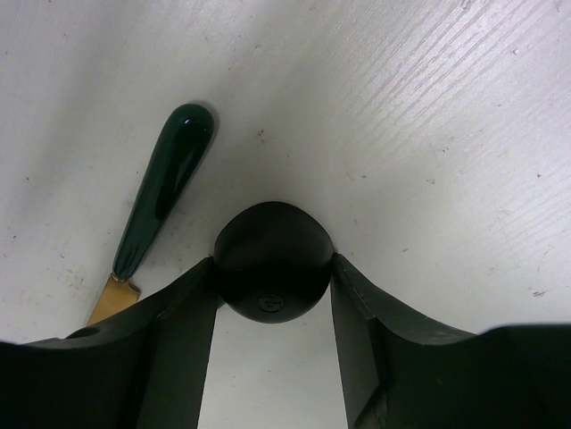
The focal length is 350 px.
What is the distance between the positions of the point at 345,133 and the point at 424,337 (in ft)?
0.240

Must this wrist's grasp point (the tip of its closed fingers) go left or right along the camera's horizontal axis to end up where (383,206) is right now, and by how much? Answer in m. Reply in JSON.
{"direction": "right", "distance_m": 0.042}

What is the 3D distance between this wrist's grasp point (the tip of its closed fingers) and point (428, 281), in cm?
7.0

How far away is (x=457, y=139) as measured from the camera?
0.389 feet

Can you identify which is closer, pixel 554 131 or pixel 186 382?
pixel 186 382

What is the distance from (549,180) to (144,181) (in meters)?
0.145

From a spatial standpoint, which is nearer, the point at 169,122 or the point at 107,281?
the point at 169,122

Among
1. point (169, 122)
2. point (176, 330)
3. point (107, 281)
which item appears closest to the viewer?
point (176, 330)

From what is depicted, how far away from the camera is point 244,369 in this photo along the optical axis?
0.197 metres

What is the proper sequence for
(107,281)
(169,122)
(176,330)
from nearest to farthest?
1. (176,330)
2. (169,122)
3. (107,281)

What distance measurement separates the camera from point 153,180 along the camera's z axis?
0.121 m

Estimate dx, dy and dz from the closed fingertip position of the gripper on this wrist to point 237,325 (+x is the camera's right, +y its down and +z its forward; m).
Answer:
(-0.019, 0.035, 0.026)

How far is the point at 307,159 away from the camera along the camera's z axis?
0.123 metres

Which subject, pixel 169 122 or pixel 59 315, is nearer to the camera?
pixel 169 122

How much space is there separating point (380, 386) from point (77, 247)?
0.135 m

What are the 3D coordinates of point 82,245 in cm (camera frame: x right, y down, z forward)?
(-8.6, 1.2, 14.6)

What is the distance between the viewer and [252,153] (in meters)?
0.122

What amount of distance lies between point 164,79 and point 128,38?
1.4 centimetres

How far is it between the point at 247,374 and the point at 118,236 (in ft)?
0.361

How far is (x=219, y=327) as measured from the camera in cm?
17.6

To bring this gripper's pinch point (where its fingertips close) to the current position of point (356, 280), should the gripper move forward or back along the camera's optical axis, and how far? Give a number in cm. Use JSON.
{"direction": "back", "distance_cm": 4.0}

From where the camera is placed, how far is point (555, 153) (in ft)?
0.397

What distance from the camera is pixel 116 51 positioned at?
4.08 inches

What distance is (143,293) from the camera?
6.37 inches

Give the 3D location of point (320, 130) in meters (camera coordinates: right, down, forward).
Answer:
(0.011, -0.029, 0.117)

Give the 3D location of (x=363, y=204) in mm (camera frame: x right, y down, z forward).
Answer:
(29, -5, 134)

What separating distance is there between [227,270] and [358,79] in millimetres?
80
